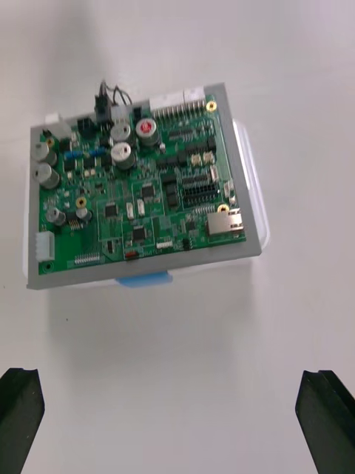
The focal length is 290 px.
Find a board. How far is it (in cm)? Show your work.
Position in the image: (180, 187)
Endpoints: (39, 198), (229, 169)
Size in the image = sqrt((229 - 39)^2 + (198 - 169)^2) = 192 px
True size ≈ 16.9 cm
Depth = focal length * true size / size in the image = 290 * 16.9 / 192 = 25.5 cm
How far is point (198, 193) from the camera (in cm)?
23.5
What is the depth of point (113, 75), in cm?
48.2
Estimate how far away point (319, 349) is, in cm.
32.1
